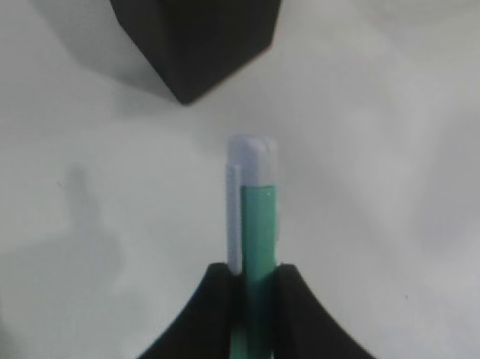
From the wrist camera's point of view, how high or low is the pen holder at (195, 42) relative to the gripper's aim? Up: 0.067 metres
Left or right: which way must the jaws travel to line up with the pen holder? Left
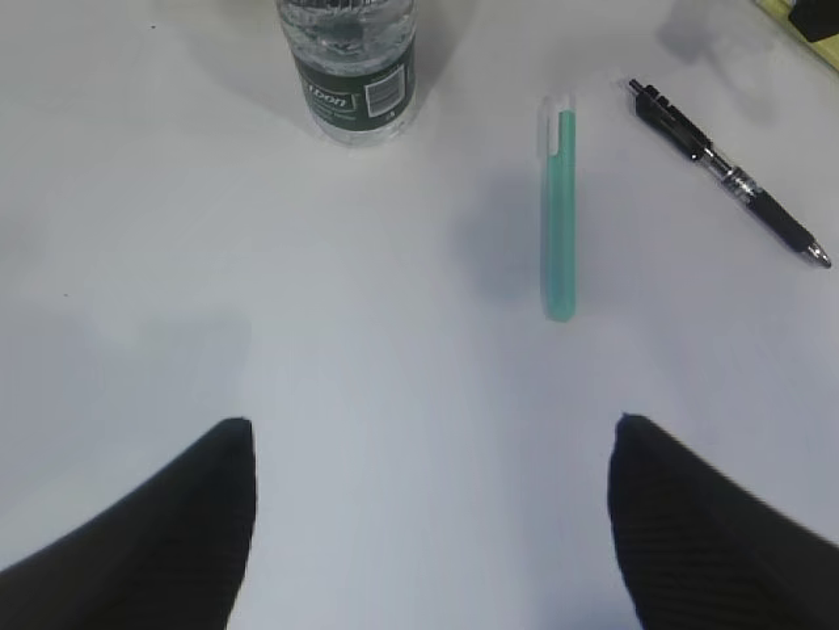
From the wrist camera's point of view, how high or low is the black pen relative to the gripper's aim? Up: 0.039 metres
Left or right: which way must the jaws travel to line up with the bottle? Left
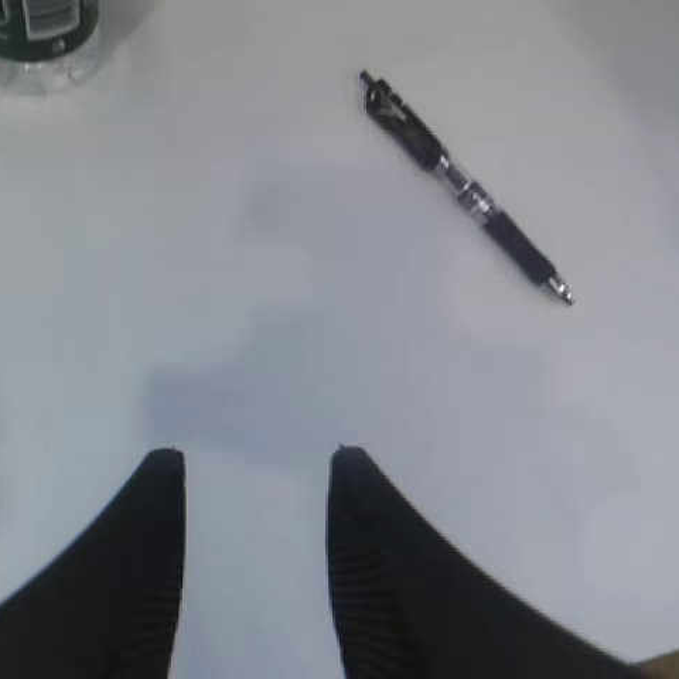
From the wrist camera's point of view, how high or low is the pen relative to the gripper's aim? Up: 0.047 metres
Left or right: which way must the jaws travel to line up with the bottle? Left
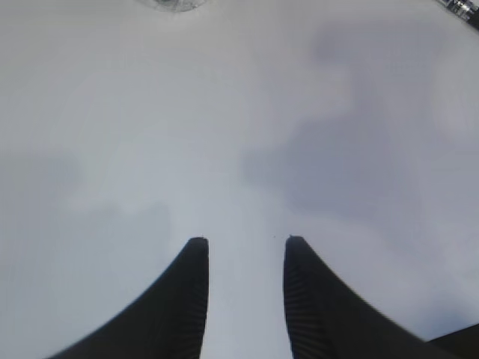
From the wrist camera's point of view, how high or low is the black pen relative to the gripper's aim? Up: 0.078 metres
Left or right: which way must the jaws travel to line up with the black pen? Right
